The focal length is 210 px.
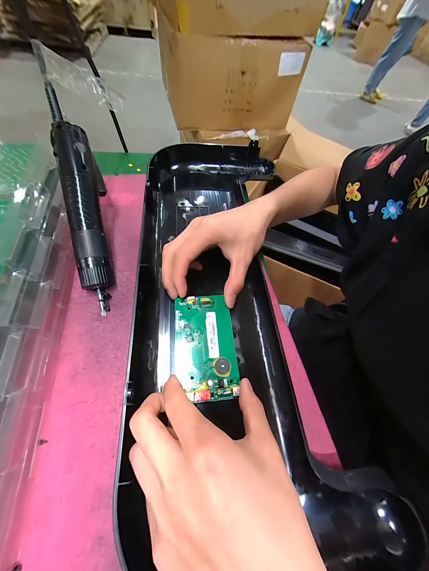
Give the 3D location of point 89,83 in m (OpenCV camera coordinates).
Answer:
(-0.157, -0.253, 0.269)

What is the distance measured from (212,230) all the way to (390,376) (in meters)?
0.26

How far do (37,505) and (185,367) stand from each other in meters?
0.14

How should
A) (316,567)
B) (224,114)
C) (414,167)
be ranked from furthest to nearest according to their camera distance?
(224,114), (414,167), (316,567)

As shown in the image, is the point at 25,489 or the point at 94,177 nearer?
the point at 25,489

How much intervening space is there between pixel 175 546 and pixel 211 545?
0.076ft

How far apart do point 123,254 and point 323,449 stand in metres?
0.30

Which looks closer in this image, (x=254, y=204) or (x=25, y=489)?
(x=25, y=489)

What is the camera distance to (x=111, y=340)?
226 millimetres

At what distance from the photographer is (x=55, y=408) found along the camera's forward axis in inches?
7.47

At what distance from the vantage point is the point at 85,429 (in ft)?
0.60

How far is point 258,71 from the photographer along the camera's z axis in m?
0.80

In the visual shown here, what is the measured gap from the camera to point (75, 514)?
6.22 inches

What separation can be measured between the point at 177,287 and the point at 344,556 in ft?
0.79

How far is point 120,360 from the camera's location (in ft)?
0.71

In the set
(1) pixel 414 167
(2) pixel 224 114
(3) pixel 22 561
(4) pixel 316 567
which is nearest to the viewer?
(4) pixel 316 567

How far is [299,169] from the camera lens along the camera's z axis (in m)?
1.00

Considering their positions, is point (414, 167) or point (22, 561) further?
point (414, 167)

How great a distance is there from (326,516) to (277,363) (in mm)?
113

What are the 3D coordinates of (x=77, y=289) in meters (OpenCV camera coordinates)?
(-0.160, 0.005, 0.251)

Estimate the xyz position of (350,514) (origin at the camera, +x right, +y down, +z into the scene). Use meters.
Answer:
(0.105, 0.178, 0.167)

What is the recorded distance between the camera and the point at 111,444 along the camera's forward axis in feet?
0.59

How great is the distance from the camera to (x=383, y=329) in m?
0.27
